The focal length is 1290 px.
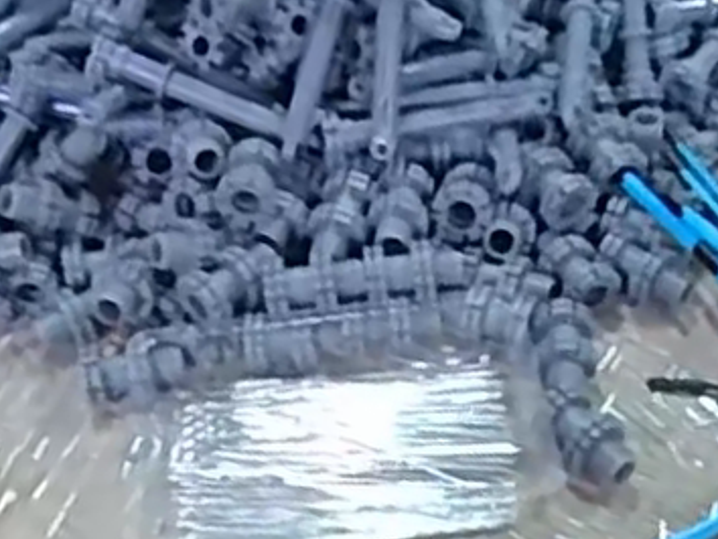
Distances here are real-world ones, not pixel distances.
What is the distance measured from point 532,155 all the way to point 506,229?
0.033 meters

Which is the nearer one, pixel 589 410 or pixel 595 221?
pixel 589 410

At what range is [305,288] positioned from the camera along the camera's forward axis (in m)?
0.483

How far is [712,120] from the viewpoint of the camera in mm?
556

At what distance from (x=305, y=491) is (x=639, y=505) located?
0.119m

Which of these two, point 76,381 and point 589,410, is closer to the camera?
point 589,410

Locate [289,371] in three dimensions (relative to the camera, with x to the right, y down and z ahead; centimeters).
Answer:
(-2.7, 4.0, 50.0)

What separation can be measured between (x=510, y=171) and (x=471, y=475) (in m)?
0.122

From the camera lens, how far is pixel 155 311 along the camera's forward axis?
1.641 ft

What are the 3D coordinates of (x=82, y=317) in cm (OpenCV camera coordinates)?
(-10.8, 1.9, 50.7)

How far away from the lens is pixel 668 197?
0.514m

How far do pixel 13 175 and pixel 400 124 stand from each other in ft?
0.522

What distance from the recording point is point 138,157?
1.823ft

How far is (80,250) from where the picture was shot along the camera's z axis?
0.535m

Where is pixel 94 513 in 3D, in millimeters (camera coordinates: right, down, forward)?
(-96, 89, 468)

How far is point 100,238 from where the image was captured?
0.537 metres

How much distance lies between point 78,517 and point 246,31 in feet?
0.677

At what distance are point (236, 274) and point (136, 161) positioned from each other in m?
0.093

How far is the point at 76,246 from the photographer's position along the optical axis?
53.4cm

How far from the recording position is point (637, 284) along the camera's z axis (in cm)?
50.0
